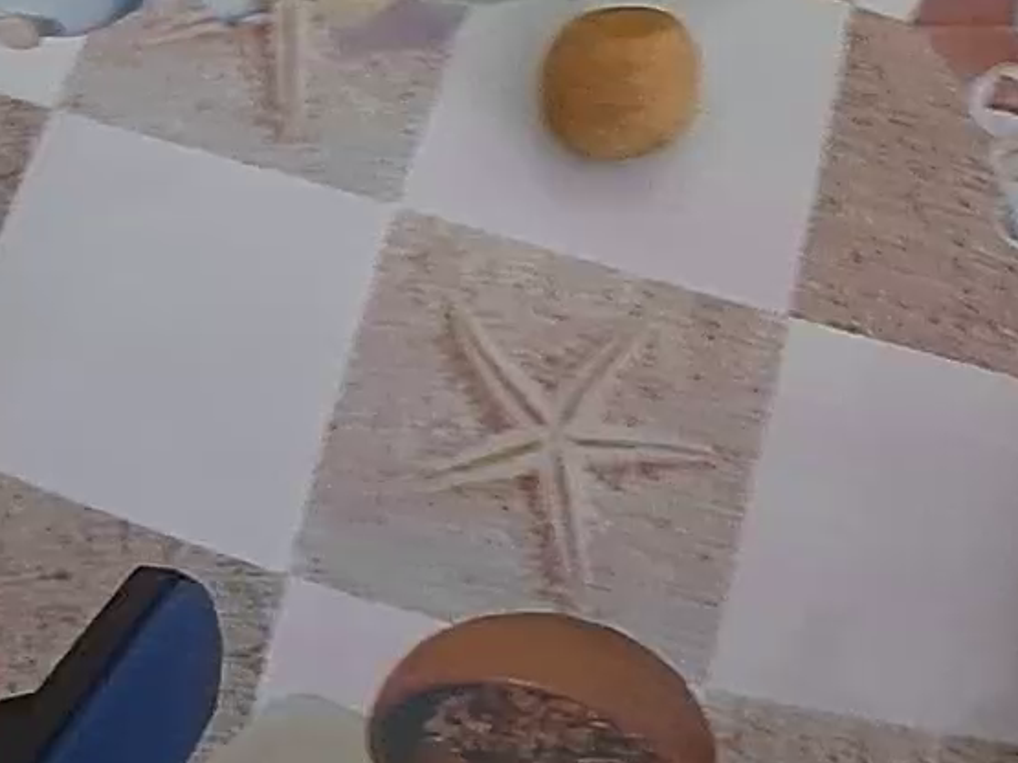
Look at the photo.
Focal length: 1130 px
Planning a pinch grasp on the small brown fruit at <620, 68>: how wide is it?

Best guess: 2.5 centimeters.

